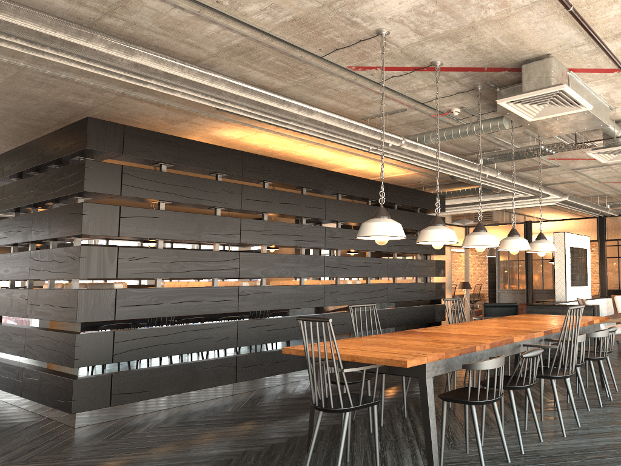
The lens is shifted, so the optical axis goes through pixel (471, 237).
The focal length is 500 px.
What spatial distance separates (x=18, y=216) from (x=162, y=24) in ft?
11.1

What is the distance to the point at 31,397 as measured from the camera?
4.84m

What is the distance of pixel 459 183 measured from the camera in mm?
9163

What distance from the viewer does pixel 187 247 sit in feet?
52.3

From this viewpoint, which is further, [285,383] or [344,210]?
[344,210]

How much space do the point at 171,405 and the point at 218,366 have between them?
557mm

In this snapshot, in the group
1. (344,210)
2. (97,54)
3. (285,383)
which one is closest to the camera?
(97,54)

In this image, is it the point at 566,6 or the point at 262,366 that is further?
the point at 262,366

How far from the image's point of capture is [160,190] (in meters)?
5.01

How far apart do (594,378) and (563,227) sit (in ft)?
26.1

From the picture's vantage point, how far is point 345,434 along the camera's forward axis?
313 centimetres

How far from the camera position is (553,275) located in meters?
13.9

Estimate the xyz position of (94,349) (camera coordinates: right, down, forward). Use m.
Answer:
(-3.34, 0.99, 4.48)

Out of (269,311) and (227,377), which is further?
(269,311)

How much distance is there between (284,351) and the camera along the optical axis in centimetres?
355

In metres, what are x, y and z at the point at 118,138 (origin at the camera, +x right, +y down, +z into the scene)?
(-3.30, -0.93, 4.72)

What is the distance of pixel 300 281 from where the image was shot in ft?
21.4

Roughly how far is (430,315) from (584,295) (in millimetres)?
3354

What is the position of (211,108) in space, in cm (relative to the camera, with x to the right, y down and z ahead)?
(-276, -138, 538)

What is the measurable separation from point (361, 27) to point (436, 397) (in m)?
3.70

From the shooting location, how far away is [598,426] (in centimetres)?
427

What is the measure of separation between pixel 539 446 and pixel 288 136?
15.8 feet

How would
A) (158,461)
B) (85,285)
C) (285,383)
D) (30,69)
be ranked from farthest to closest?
1. (285,383)
2. (85,285)
3. (30,69)
4. (158,461)
